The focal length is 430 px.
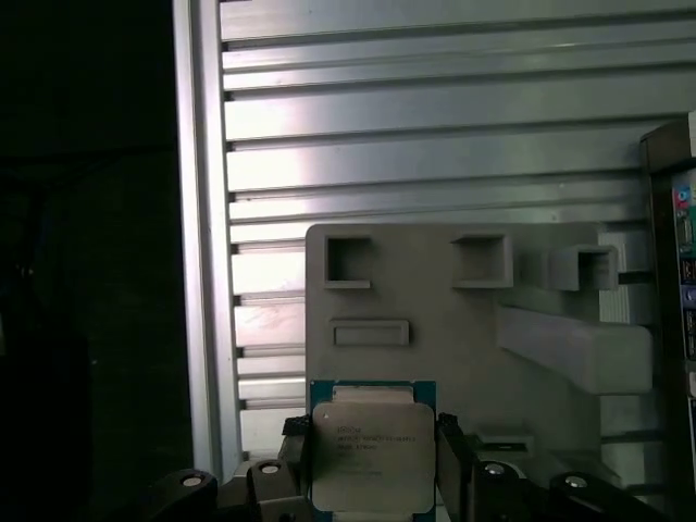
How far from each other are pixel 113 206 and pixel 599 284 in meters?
1.226

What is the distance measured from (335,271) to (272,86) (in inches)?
6.05

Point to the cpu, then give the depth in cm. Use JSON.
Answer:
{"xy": [371, 446], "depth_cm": 14.8}

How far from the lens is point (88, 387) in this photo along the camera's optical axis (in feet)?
3.840

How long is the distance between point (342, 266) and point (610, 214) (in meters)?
0.208

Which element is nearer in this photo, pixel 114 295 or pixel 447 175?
pixel 447 175

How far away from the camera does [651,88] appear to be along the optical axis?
0.326 m

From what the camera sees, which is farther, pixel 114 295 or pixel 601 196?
pixel 114 295

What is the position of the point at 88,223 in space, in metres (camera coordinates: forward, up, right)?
(1.190, 0.117, -0.715)

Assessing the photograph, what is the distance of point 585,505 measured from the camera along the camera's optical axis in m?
0.097

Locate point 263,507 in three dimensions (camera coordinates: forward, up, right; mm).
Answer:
(92, -52, -18)

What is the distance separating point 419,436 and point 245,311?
21.2 cm

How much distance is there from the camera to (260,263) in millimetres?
333

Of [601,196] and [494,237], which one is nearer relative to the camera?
[494,237]

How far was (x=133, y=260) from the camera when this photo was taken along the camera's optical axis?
1183mm

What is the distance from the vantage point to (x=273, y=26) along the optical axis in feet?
1.103

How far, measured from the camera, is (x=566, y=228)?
1.054 feet

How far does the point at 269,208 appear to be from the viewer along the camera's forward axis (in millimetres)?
334
